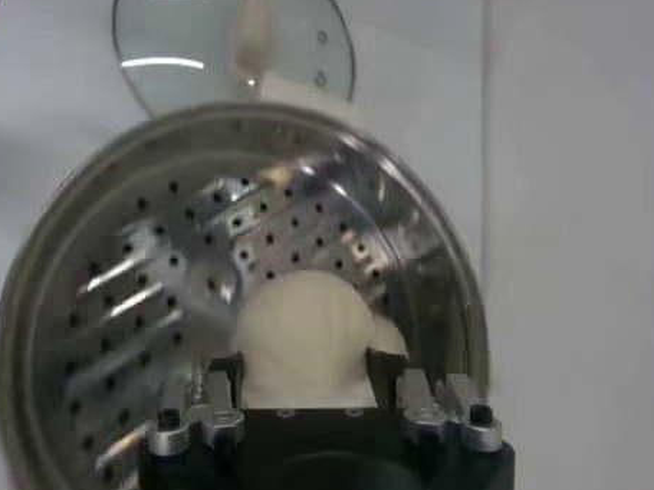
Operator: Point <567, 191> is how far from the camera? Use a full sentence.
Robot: Measured from the camera, point <567, 191> is 0.548 metres away.
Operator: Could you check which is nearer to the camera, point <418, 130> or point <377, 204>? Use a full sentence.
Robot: When point <418, 130> and point <377, 204> are compared by distance to the camera, the closer is point <377, 204>.
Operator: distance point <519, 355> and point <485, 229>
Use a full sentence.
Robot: Between point <519, 355> and point <485, 229>, the distance is 0.167 metres.
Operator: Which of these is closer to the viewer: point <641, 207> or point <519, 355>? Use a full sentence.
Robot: Of point <641, 207> and point <519, 355>, nearest the camera position is point <641, 207>.
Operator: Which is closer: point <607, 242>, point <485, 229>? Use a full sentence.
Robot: From the camera's viewpoint, the closer of point <607, 242> and point <485, 229> is point <607, 242>.
